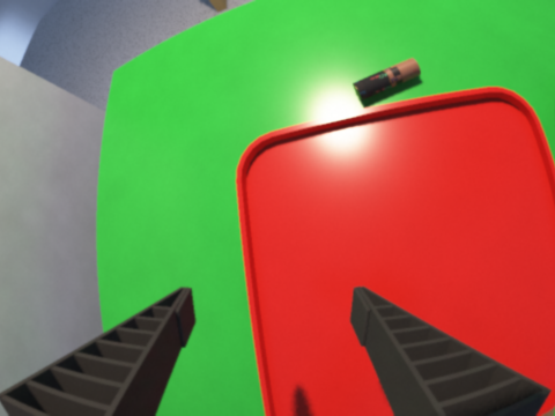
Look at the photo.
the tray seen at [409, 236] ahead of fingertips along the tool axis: 9.7 cm
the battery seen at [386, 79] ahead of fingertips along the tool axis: 13.9 cm
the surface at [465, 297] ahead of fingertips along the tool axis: 6.3 cm
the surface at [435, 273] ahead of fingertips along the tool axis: 7.9 cm
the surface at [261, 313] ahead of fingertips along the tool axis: 11.7 cm
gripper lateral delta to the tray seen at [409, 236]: Right: 11.0 cm
